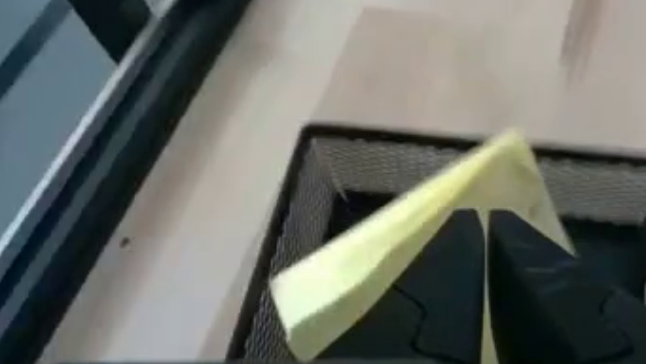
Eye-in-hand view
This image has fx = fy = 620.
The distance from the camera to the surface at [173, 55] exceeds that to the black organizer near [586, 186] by 8.0 centimetres.
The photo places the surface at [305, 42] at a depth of 26.3 centimetres.
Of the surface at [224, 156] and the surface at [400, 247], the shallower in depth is the surface at [400, 247].
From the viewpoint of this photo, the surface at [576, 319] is 6.5 centimetres away.
